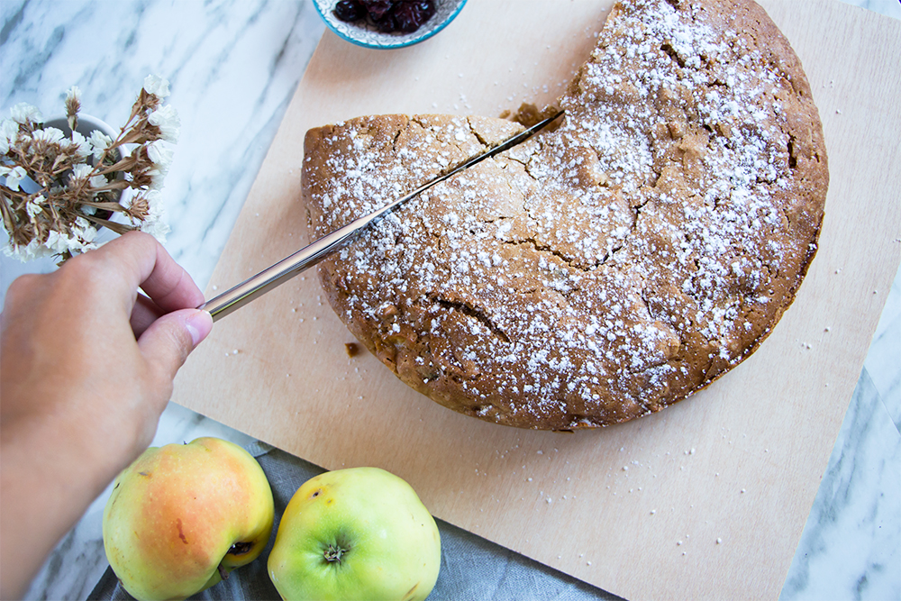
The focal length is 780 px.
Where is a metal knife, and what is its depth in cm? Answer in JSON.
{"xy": [341, 238], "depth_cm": 33.1}
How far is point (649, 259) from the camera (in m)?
0.325
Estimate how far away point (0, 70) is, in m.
0.397
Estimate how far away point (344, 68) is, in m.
0.392
